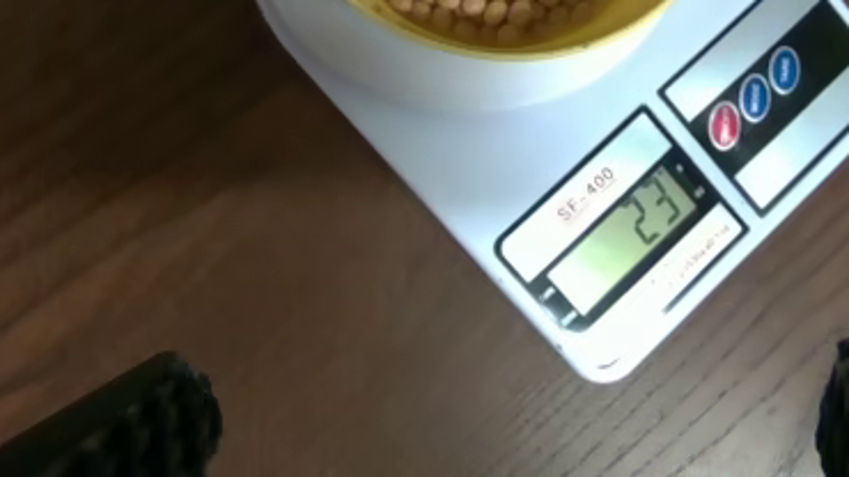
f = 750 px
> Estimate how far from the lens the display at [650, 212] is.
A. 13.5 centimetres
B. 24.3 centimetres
B
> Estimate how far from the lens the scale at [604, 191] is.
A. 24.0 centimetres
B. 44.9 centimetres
A
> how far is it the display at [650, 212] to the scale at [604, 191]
1.7 centimetres
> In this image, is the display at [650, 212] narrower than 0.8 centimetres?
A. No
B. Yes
A
